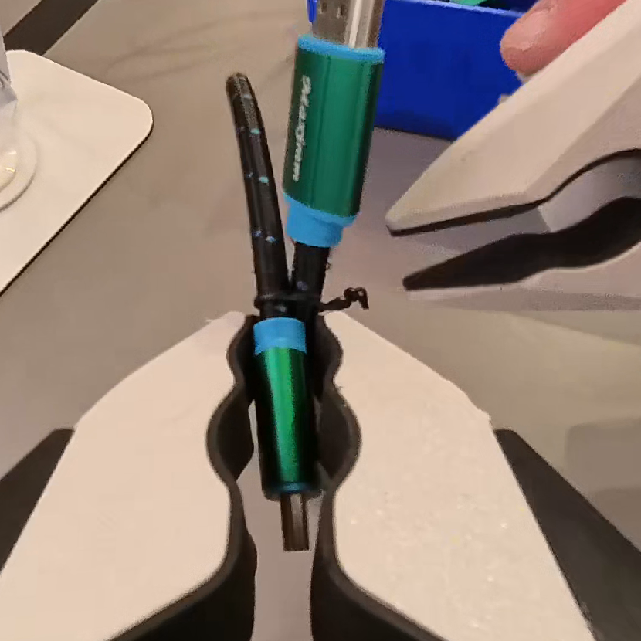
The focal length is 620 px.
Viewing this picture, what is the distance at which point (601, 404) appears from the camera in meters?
0.343

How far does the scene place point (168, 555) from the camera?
0.071 metres

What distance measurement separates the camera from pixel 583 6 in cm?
14.2

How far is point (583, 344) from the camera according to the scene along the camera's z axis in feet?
1.188

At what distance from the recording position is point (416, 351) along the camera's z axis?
36.2cm

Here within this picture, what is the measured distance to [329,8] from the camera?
0.325ft
